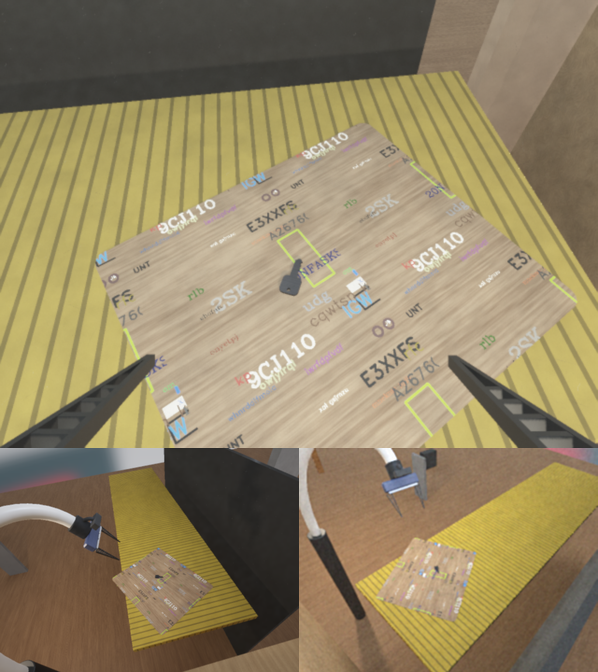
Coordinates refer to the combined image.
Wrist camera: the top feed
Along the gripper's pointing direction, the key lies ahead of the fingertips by 27.3 centimetres.
